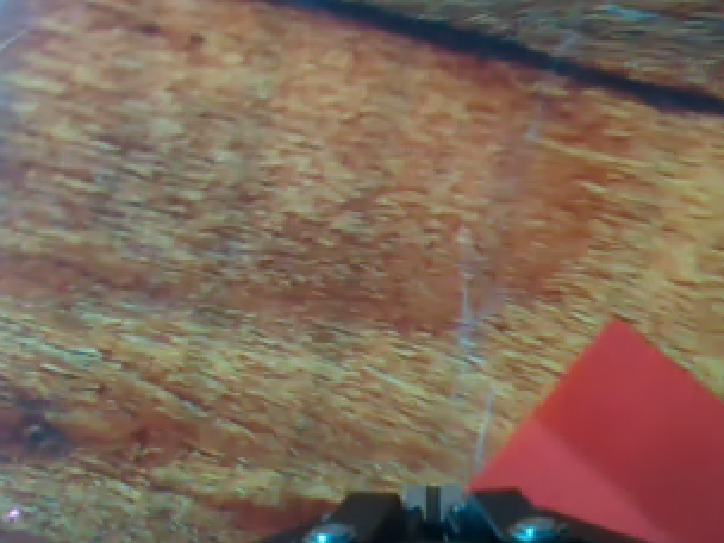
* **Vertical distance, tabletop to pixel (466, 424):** 0.0 centimetres
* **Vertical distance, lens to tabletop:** 30.8 centimetres
